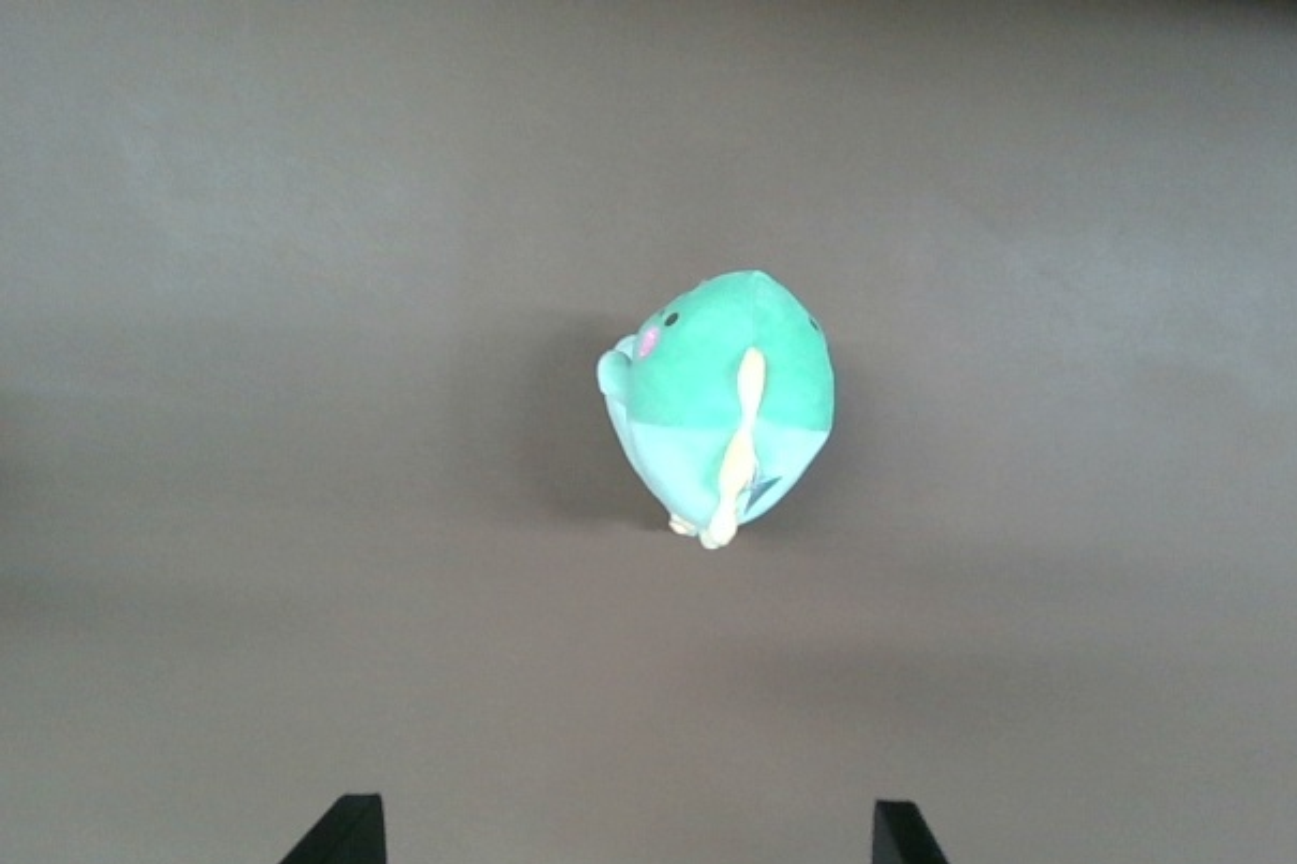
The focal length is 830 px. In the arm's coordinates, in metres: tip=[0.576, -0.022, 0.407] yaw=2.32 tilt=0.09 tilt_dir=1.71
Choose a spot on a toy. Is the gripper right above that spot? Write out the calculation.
Toy: at (719, 408)
Going straight down, the gripper lands at: (624, 506)
Offset right in the picture ≈ 0.043 m
Offset up in the picture ≈ 0.072 m
Picture right, in the arm's axes = (cos(yaw), sin(yaw)) = (cos(2.32), sin(2.32)) = (-0.681, 0.732)
Picture up, in the arm's axes = (-sin(yaw), cos(yaw)) = (-0.732, -0.681)
Move = offset right × picture right + offset up × picture up = 0.043 × (-0.681, 0.732) + 0.072 × (-0.732, -0.681) = (-0.082, -0.018) m
Target = tip + move = (0.576, -0.022) + (-0.082, -0.018) = (0.494, -0.040) m
Length of the move = √((-0.082)² + (-0.018)²) = 0.084 m
Lined up (within 0.02 m)? 0.084 ≥ 0.02, so no
